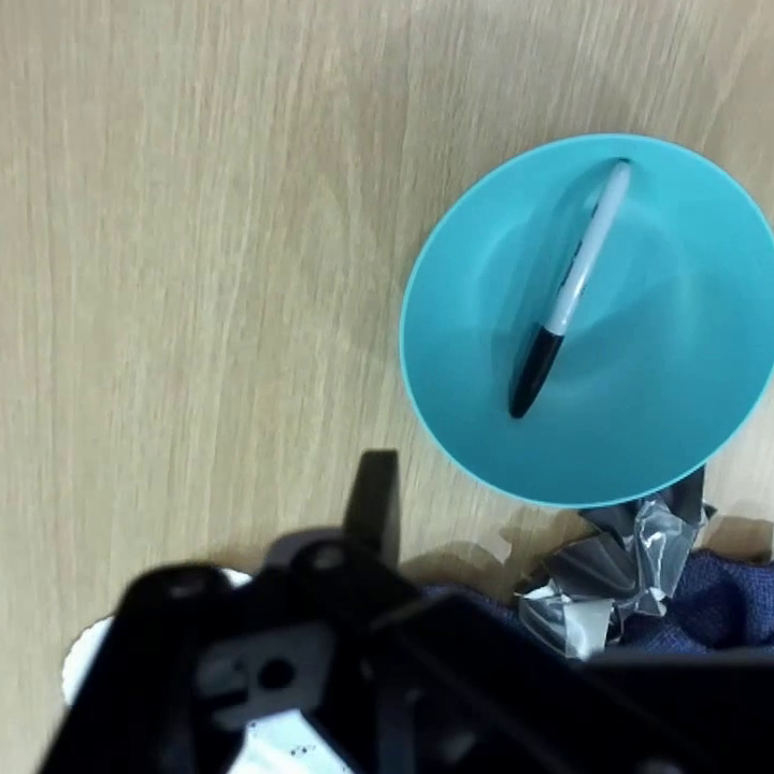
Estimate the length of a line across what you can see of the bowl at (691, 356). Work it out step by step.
Real size: about 16.7 cm
Edges: (459, 467), (727, 174)
Size in pixels = sqrt((727 - 459)^2 + (467 - 174)^2) = 397 px
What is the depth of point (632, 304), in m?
0.400
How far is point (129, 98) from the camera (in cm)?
34.6
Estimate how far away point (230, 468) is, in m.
0.413
